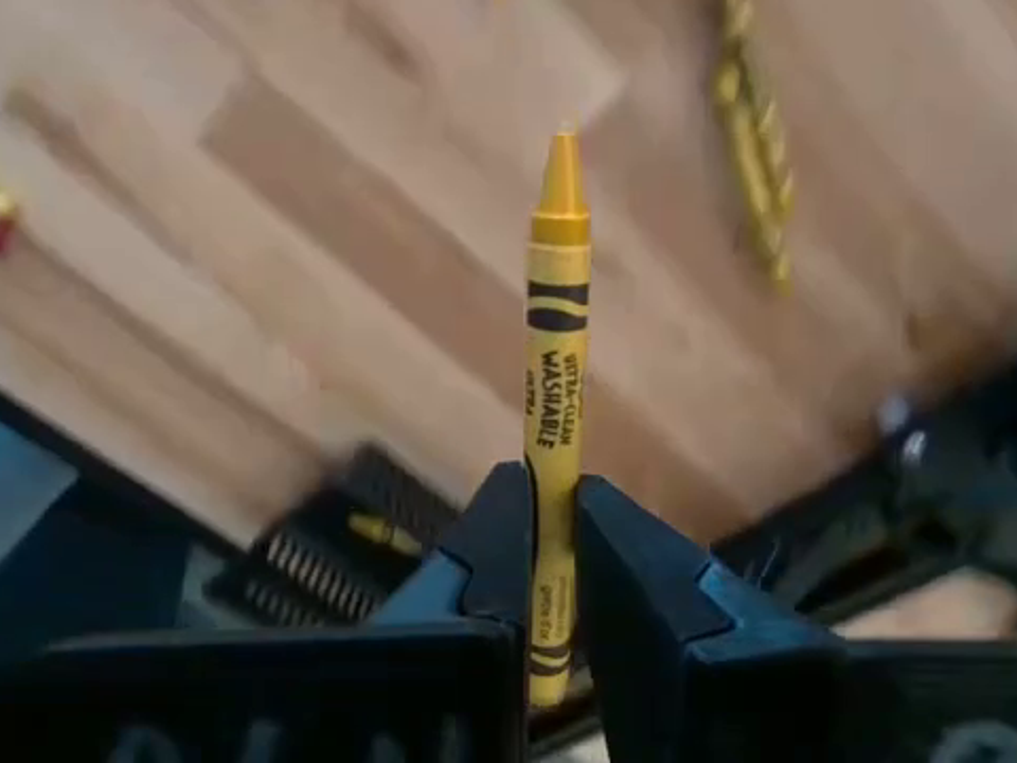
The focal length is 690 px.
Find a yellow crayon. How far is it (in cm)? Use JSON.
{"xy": [562, 244], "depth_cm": 9.1}
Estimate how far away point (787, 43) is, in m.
0.231
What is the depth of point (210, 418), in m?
0.346
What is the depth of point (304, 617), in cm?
36.9
